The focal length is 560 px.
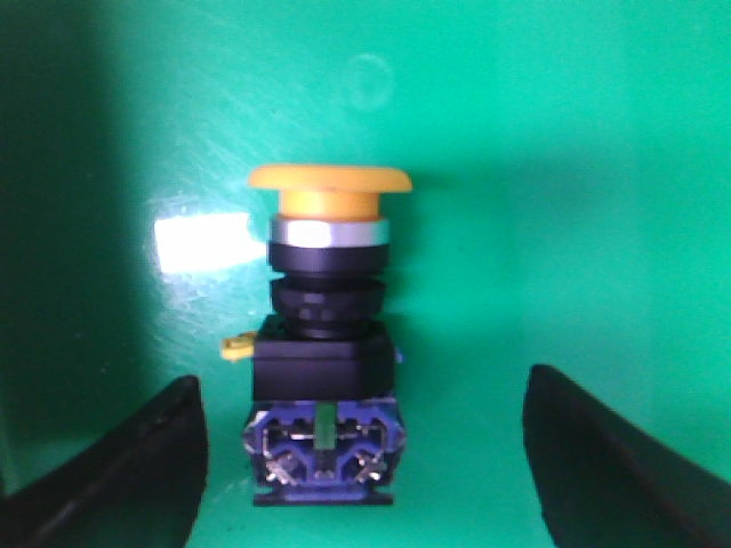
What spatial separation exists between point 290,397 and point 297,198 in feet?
0.150

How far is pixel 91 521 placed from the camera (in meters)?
0.070

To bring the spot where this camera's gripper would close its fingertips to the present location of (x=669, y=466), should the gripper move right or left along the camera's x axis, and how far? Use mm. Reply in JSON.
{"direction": "right", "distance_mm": 40}

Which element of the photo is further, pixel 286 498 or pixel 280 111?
pixel 280 111

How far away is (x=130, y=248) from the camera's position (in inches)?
6.33

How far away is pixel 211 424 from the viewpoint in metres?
0.163

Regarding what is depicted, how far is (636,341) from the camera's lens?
0.172 meters

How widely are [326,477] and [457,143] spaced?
9.9cm

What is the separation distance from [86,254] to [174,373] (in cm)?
4.2

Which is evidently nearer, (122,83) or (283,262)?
(283,262)

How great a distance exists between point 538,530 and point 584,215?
98mm

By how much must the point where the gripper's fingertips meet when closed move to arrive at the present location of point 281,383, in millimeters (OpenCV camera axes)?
(-21, -5, 8)

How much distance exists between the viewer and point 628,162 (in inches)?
6.62

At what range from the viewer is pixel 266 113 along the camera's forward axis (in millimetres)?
162

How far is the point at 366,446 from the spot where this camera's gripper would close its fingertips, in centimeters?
1.5

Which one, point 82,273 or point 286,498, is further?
point 82,273

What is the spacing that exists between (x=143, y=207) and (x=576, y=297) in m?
0.130

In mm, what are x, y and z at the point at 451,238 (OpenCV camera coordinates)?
(24, -7, 167)

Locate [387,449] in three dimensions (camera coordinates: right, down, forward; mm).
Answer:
(4, 43, 129)

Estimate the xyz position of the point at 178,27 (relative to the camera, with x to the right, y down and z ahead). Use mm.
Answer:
(-54, -66, 159)

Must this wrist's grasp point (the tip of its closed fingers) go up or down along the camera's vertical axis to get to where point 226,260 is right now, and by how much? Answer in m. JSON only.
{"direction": "up", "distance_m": 0.032}

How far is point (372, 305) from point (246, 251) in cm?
5.0

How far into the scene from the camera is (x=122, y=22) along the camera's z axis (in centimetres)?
15.8

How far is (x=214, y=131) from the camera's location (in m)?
0.161

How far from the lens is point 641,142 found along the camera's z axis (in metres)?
0.168
